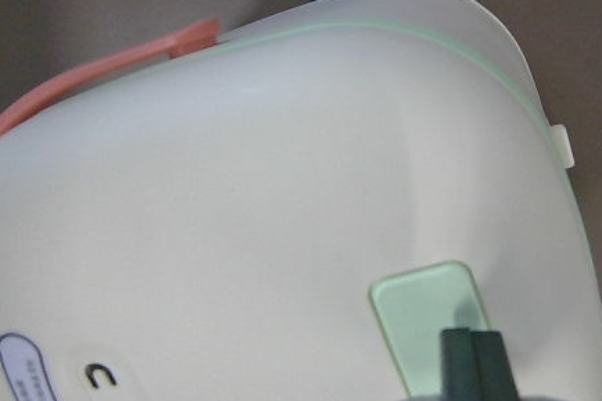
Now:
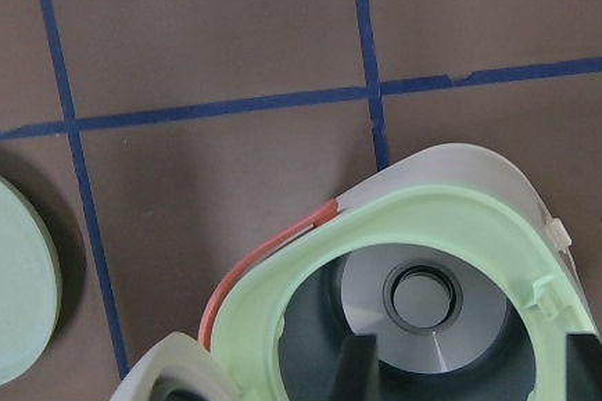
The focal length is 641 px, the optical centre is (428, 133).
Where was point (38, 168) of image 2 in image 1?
out of view
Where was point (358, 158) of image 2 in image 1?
out of view
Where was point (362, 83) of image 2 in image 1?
out of view
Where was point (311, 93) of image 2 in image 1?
out of view
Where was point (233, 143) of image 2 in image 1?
out of view
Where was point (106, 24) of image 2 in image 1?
out of view
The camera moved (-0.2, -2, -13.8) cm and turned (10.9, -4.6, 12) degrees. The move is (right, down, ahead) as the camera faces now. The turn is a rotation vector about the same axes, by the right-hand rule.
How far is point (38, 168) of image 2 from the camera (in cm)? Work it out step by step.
In image 1: out of view, so can't triangulate
Estimated depth ≈ 50.7 cm
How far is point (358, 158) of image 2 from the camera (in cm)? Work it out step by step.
In image 1: out of view, so can't triangulate
Estimated depth ≈ 47.1 cm
